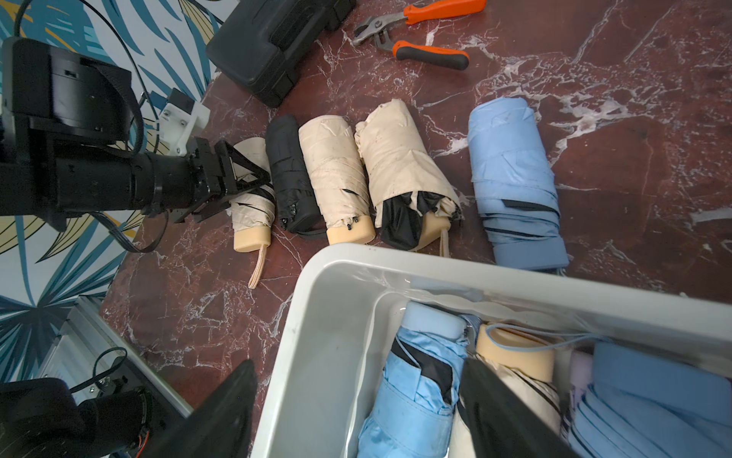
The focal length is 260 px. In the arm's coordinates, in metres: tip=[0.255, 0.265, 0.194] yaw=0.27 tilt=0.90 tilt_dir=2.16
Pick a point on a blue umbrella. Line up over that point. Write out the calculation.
Blue umbrella: at (515, 183)
Going straight down, the gripper lands at: (420, 353)
Gap right in the image ≈ 0.093 m
Gap up in the image ≈ 0.131 m
Image right, in the arm's axes = (cos(yaw), sin(yaw)) = (cos(0.27), sin(0.27)) = (0.964, 0.267)
Image up, in the arm's axes = (-sin(yaw), cos(yaw)) = (-0.267, 0.964)
Move = gap right × image right + gap up × image up = 0.093 × (0.964, 0.267) + 0.131 × (-0.267, 0.964) = (0.055, 0.151) m
New position = tip + move = (0.255, 0.265) + (0.055, 0.151) = (0.310, 0.416) m
Distance to move = √(0.055² + 0.151²) = 0.161 m
Lined up already (within 0.02 m)? 0.161 ≥ 0.02, so no
